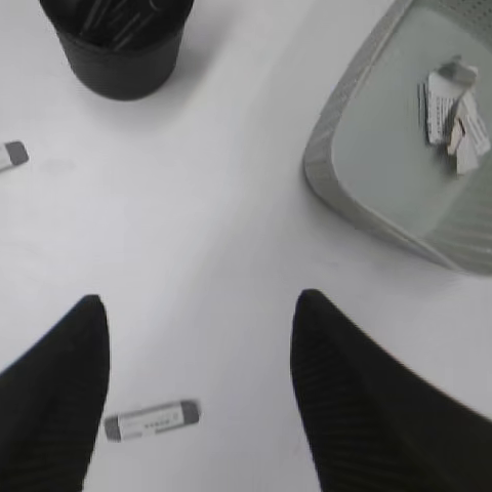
Aligning the TCP with the small grey-and-white rectangular eraser at [0, 158] requires a shift to the left.
The along-axis distance from the fingertips to the small grey-and-white rectangular eraser at [0, 158] works out to 23.0 cm.
